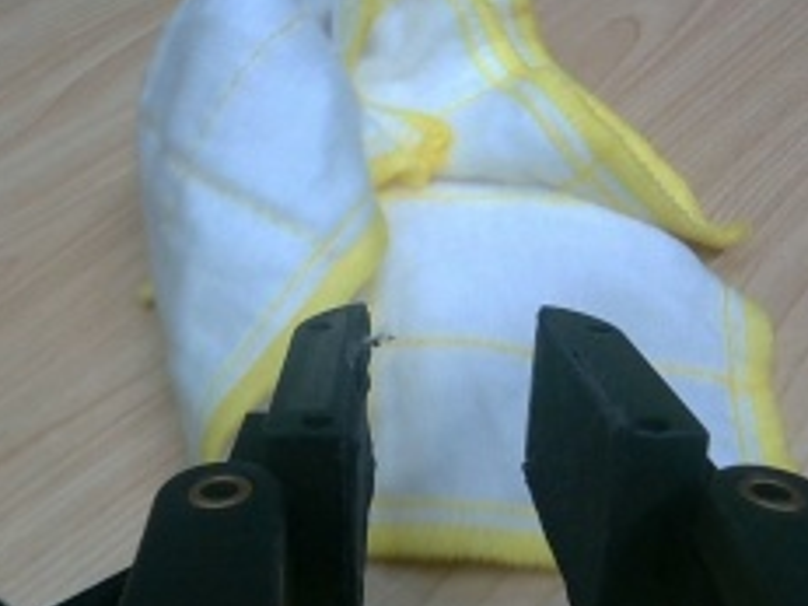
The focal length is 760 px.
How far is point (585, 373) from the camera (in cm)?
8.7
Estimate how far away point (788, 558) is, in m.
0.062
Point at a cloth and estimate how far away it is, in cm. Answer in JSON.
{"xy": [477, 204], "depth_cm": 19.1}
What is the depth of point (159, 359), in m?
0.197
